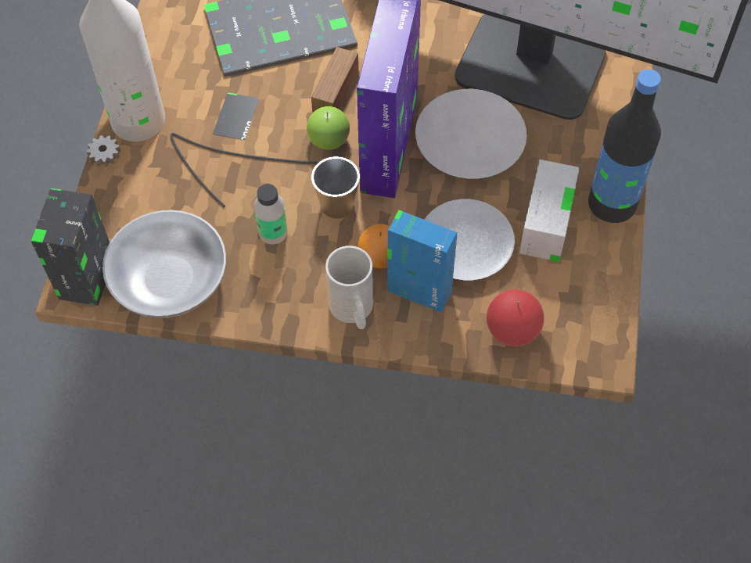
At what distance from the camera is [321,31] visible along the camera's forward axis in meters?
2.05

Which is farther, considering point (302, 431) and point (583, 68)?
point (302, 431)

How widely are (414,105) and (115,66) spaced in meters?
0.48

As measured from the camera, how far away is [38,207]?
2928mm

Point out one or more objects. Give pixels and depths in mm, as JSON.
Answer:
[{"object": "bottle", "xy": [270, 215], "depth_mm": 1785}, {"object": "card", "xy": [235, 116], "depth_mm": 1972}]

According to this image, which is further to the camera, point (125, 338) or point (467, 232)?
point (125, 338)

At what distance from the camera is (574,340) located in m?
1.77

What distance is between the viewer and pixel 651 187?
115.94 inches

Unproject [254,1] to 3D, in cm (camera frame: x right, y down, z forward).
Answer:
(-20.7, -47.8, 208.2)

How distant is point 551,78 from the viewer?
199.4cm

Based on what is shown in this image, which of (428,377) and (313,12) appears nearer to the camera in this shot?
(313,12)

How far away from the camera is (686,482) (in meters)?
2.57

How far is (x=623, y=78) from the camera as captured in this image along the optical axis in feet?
6.58

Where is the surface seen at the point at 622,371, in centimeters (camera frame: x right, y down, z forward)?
(35.3, 12.9, 174.3)

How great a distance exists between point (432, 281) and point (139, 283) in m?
0.44

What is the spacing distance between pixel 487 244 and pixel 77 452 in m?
1.20

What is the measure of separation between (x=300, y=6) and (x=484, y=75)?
34.3cm

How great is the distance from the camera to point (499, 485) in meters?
2.57
